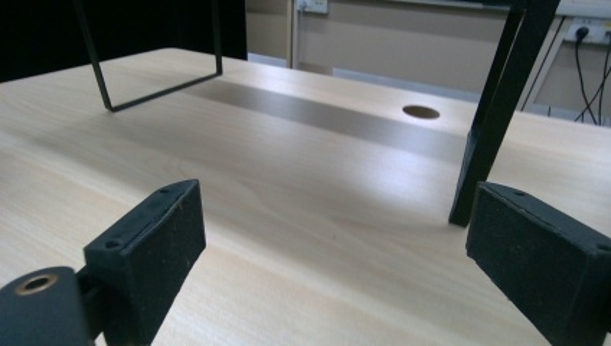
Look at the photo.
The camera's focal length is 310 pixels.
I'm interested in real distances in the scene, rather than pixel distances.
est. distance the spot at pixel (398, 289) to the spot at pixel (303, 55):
65.6 inches
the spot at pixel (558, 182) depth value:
11.0 inches
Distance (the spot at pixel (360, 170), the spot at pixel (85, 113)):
11.9 inches
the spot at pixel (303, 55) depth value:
66.5 inches
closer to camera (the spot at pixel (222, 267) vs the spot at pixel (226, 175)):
the spot at pixel (222, 267)
